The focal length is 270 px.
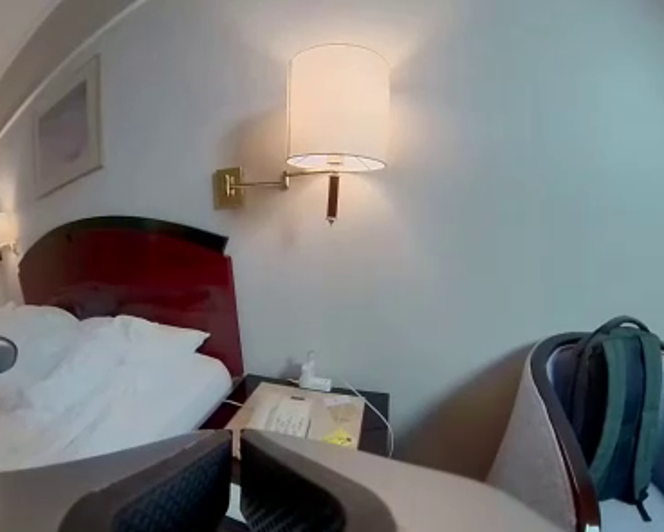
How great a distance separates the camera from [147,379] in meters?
0.606

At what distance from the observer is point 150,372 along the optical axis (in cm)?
63.7

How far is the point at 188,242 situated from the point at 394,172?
0.728m

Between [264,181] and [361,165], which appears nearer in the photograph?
[361,165]

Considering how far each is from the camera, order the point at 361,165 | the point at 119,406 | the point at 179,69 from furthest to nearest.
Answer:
the point at 179,69
the point at 361,165
the point at 119,406

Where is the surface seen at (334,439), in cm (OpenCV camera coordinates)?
(3.1, 44.4, 64.5)

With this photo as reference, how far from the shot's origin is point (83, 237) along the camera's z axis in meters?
0.992

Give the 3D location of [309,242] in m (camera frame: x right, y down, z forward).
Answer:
(-0.068, -0.073, 0.855)

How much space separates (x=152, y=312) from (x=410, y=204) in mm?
1061

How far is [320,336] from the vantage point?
0.899 metres

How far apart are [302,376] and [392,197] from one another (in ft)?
2.025

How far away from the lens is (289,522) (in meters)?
0.068

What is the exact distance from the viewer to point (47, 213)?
3.438ft

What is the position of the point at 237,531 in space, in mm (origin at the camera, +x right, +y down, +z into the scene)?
(-173, 640, 455)

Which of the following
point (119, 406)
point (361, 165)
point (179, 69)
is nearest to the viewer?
point (119, 406)

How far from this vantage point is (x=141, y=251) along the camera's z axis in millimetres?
937

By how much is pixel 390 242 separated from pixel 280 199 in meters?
0.356

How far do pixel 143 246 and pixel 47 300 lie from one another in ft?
3.762

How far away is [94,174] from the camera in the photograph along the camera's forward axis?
93.9 centimetres

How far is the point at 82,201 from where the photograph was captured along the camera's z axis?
977mm

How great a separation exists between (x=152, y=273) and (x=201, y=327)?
317 millimetres

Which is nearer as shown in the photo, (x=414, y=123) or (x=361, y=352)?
(x=414, y=123)

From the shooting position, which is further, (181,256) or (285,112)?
(181,256)
